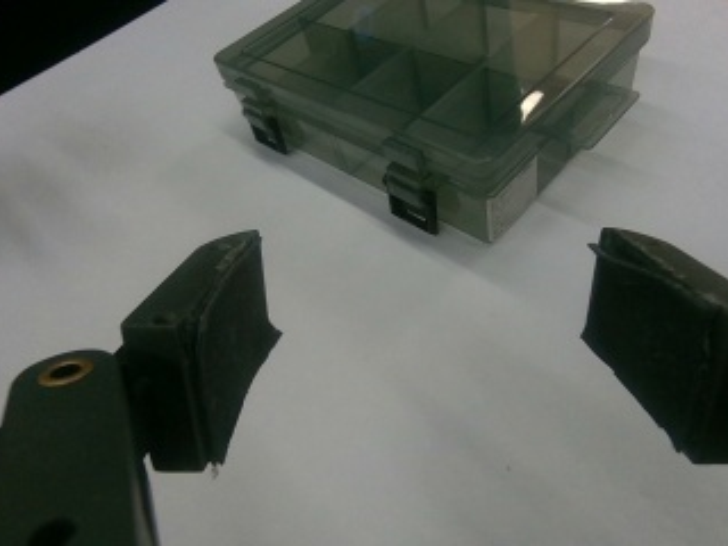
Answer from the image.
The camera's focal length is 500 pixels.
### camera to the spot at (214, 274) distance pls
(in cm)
8.4

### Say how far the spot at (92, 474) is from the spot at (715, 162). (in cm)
25.9

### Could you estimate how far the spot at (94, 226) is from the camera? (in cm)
30.6

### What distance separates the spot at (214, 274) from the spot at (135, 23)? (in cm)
51.9

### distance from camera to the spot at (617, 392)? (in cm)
16.6

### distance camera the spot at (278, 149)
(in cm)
29.2

